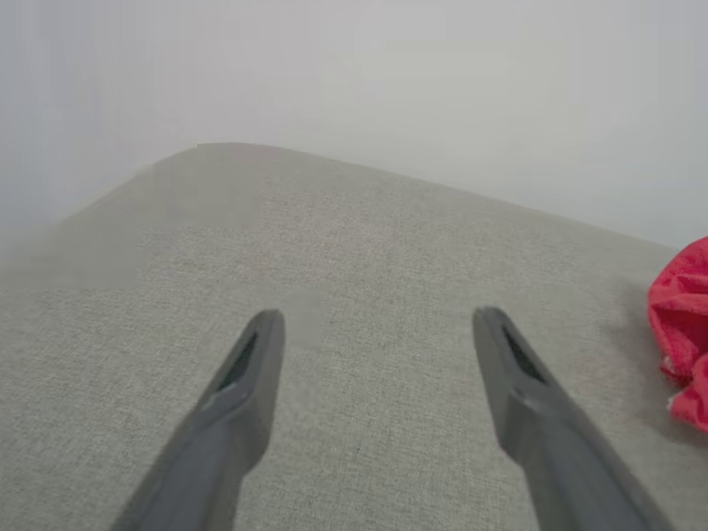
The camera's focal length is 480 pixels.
Looking through the camera, the surface at x=377, y=413 is about 9.8 inches away.
Measured point to point, the surface at x=515, y=146 and the surface at x=411, y=46 are 7.1 inches apart.
Of the surface at x=51, y=327 and the surface at x=515, y=146, the one with the larger depth is the surface at x=515, y=146.
As the crow flies, the surface at x=193, y=43 to the surface at x=51, y=327 is 18.1 inches.
The image puts the surface at x=502, y=34 at a depth of 20.8 inches.
Out of the surface at x=411, y=46 and the surface at x=580, y=254, the one further from the camera is the surface at x=411, y=46.
